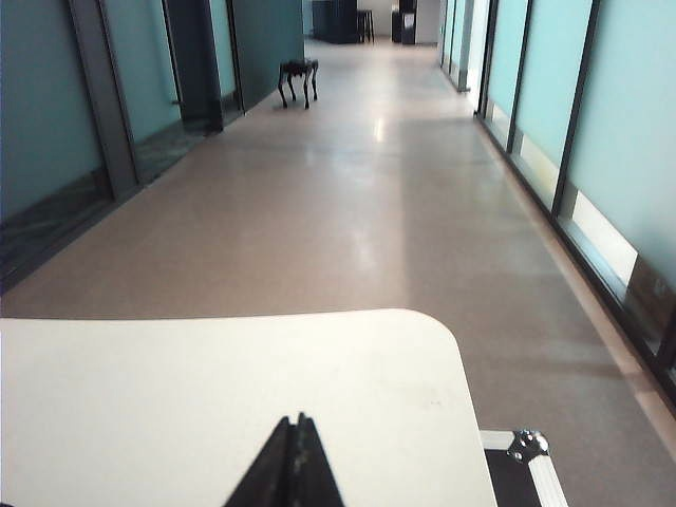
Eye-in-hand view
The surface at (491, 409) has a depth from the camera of 4.1 ft.
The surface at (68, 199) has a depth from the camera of 7.4 ft.
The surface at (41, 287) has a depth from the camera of 6.0 ft.
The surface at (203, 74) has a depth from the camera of 10.9 ft.
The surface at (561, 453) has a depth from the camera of 3.6 ft.
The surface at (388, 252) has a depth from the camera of 6.5 ft.
